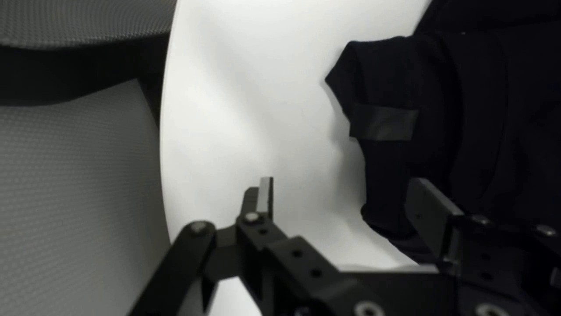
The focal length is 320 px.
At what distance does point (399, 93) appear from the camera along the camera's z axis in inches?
8.13

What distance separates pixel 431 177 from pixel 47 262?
0.909 ft

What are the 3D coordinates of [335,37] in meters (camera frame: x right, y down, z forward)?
(0.035, -0.078, 0.209)

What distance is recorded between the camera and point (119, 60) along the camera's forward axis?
10.38 inches

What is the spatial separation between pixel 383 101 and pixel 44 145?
0.239 meters

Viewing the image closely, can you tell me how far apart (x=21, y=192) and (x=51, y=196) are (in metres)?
0.022

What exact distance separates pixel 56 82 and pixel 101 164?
0.096 m

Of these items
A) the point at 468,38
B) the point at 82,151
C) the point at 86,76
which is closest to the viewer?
the point at 468,38

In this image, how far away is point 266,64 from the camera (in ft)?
0.721

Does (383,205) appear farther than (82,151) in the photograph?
No

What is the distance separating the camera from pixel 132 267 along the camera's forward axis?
0.313m

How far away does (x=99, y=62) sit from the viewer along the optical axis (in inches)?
9.47

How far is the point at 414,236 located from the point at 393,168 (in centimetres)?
5.1

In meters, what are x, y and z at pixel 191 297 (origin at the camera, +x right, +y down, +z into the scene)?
(-0.024, 0.037, 0.086)

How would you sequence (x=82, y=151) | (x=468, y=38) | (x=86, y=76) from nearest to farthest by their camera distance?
(x=468, y=38) → (x=86, y=76) → (x=82, y=151)

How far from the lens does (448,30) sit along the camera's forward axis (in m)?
0.200

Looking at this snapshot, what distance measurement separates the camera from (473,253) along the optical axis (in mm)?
95

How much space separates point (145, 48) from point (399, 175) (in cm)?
25.0

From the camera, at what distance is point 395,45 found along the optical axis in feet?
0.657

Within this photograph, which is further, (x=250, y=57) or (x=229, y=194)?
(x=229, y=194)

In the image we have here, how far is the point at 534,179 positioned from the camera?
0.196 meters

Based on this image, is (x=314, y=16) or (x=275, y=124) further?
(x=275, y=124)

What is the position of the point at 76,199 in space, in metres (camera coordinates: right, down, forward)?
(-0.163, 0.032, 0.256)
